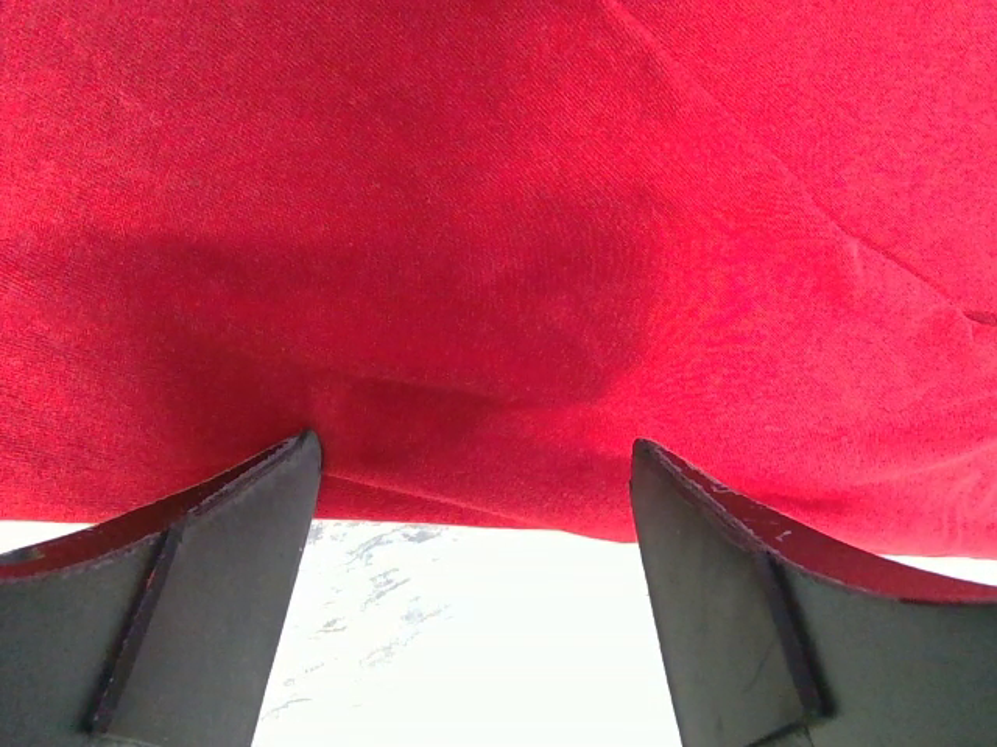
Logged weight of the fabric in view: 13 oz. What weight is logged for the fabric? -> The fabric is logged at 13 oz.
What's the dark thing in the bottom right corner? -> It's one of the gripper's fingers.
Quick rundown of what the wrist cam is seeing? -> Red fabric with a few creases fills most of the view, with a pale surface showing below it. Two dark gripper fingers come in from the bottom left and bottom right, and a soft shadow falls across the cloth.
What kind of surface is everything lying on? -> White surface with grey marble-like veining
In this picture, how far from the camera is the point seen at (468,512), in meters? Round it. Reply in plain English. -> Its depth is about 0.18 m.
